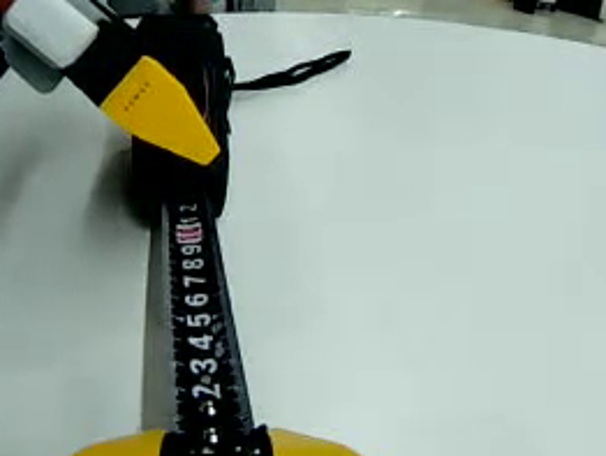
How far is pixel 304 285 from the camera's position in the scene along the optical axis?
20.8cm

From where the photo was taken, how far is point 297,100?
34.0 cm

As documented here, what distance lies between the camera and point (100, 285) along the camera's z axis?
19.5 cm

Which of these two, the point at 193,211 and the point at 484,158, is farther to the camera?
the point at 484,158

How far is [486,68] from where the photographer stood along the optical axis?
1.438ft

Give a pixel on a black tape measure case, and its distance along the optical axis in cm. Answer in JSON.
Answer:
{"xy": [170, 177], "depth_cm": 20.8}

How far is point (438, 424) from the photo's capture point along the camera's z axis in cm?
16.3

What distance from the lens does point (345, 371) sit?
17.8 cm

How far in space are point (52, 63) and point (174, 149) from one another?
2.42 inches

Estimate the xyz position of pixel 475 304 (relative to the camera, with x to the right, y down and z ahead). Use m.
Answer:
(0.078, 0.034, 0.209)

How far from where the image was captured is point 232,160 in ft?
0.901

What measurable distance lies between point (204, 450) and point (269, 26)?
0.437 meters

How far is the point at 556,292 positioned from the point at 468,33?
402mm

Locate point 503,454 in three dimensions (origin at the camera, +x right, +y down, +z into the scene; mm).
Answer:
(75, 81, 154)

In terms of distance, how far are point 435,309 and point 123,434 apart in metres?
0.135

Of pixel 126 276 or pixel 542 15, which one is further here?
pixel 542 15

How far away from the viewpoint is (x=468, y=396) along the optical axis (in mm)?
173

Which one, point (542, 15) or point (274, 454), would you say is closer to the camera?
point (274, 454)
